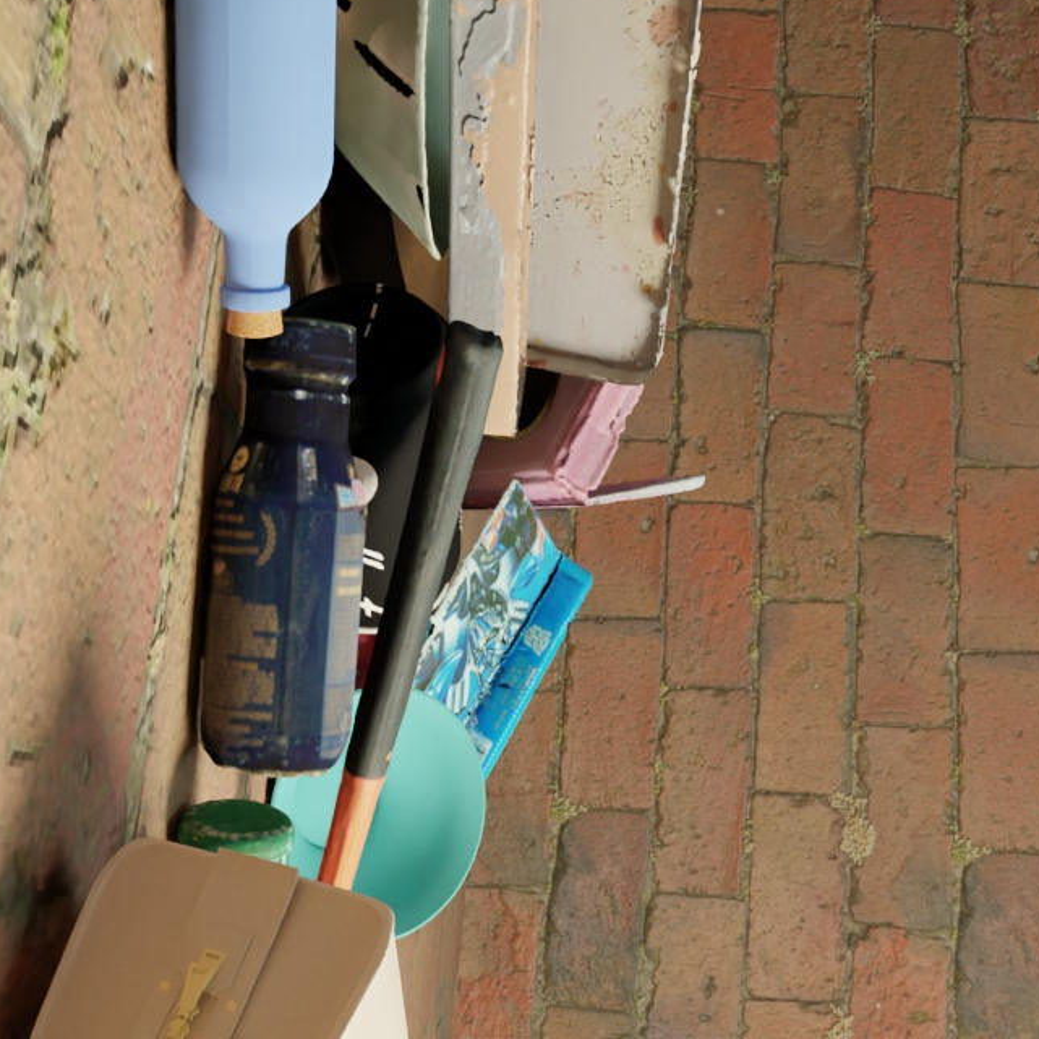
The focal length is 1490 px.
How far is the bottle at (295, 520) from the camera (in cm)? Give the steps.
Edges: (303, 319), (269, 775)
Real span ≈ 16.3 cm
Span in the image = sqrt((303 - 269)^2 + (775 - 319)^2) = 457 px
Distance from the camera = focal length * real span / span in the image = 1490 * 16.3 / 457 = 53.1 cm
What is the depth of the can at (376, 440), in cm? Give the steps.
Edges: (302, 299), (377, 629)
Real span ≈ 14.4 cm
Span in the image = sqrt((377 - 302)^2 + (629 - 299)^2) = 338 px
Distance from the camera = focal length * real span / span in the image = 1490 * 14.4 / 338 = 63.5 cm
